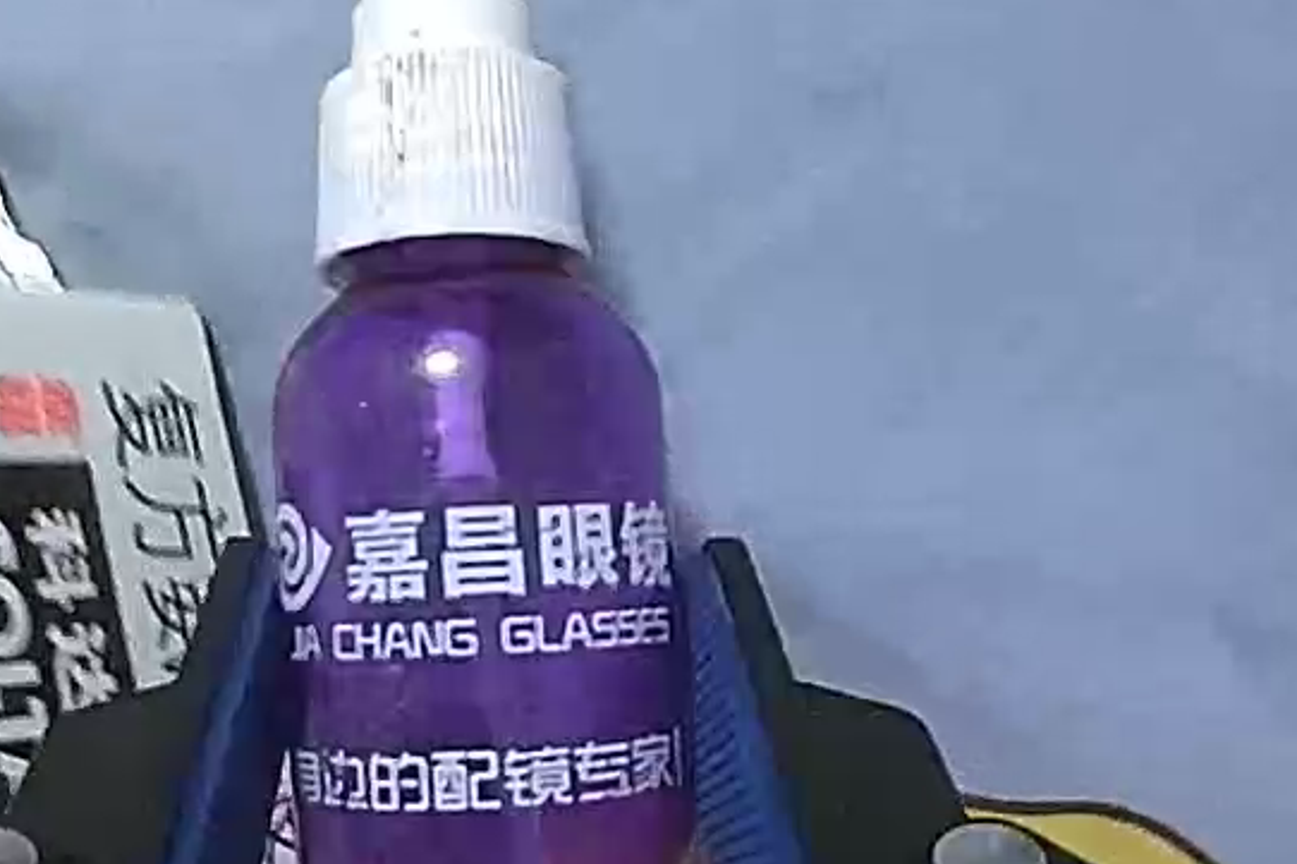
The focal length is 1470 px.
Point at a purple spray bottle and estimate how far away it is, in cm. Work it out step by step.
Position in the image: (472, 412)
Edges: (296, 632), (672, 602)
Size in the image = sqrt((672 - 296)**2 + (632 - 602)**2) = 377 px
True size ~ 2.9 cm
Depth = focal length * true size / size in the image = 1470 * 2.9 / 377 = 11.3 cm
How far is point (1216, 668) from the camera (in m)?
0.132
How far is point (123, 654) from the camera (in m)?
0.133
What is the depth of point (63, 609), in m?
0.131
